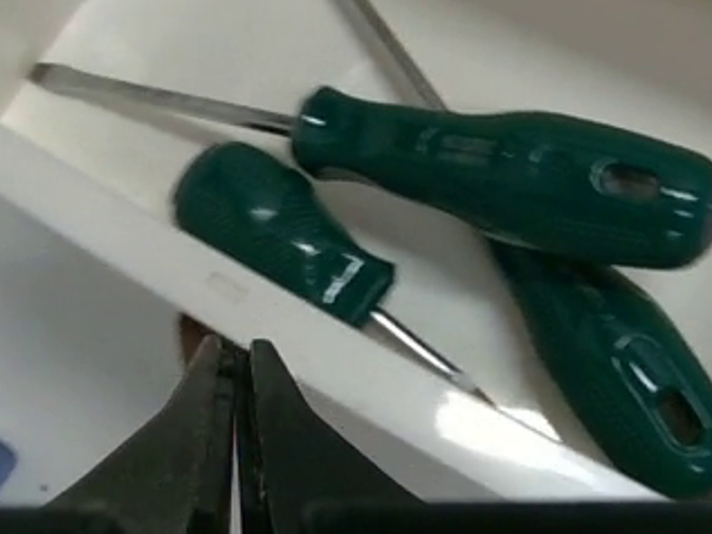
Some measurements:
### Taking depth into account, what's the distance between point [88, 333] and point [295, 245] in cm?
21

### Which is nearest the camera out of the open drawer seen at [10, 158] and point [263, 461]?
point [263, 461]

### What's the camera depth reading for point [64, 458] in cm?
37

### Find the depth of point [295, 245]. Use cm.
22

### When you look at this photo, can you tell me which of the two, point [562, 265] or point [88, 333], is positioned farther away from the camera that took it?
point [88, 333]

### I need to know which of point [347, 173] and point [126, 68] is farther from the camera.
point [126, 68]

